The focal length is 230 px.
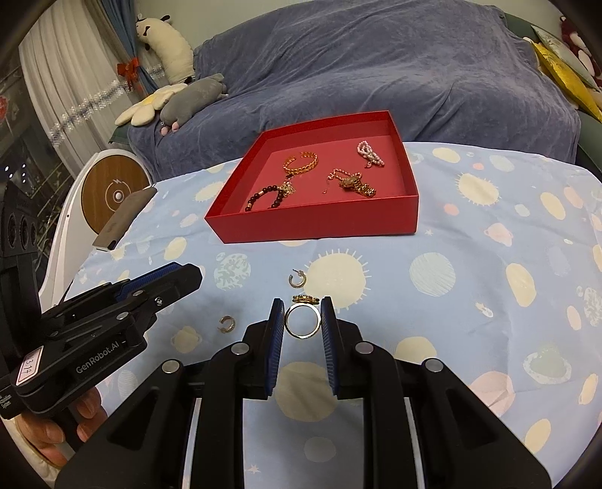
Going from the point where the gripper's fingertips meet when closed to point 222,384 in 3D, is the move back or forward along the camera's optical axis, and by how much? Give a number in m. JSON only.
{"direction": "back", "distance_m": 0.072}

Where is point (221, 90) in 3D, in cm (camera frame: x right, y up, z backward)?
(-47.2, 90.7, -108.4)

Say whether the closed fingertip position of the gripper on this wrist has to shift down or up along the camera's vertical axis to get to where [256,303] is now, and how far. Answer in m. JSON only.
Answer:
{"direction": "down", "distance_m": 0.023}

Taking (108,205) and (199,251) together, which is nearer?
(199,251)

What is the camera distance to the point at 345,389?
0.063m

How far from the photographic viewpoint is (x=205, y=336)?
0.214 metres

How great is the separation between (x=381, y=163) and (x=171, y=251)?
1.123 ft

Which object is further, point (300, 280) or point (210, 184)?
point (210, 184)

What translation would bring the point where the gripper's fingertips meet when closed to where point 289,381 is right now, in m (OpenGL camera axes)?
(-0.010, -0.076, -0.037)

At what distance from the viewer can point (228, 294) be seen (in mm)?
242

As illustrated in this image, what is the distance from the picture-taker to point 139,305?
0.314 feet

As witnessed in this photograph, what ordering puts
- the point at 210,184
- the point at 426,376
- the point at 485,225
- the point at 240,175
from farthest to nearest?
the point at 210,184, the point at 240,175, the point at 485,225, the point at 426,376

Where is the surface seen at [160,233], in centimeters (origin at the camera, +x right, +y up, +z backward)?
(-25.9, 2.1, -37.2)

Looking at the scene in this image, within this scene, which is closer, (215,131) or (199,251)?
(199,251)

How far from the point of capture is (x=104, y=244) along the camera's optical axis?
0.410m

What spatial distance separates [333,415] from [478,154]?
16.03 inches

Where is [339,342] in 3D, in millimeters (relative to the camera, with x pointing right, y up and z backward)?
(15, -38, -82)

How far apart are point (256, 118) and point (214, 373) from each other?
36.01 inches

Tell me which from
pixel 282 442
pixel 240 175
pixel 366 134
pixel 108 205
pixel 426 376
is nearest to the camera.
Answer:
pixel 426 376

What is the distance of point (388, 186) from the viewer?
0.276 m

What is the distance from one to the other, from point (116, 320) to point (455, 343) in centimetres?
22.3

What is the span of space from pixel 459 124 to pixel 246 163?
0.700m

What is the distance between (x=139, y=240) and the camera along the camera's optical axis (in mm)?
385

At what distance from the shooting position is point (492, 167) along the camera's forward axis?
0.249 metres

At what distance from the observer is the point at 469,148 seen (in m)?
0.291

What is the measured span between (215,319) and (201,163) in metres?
0.964

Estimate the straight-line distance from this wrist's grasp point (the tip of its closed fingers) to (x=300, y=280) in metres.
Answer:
0.100
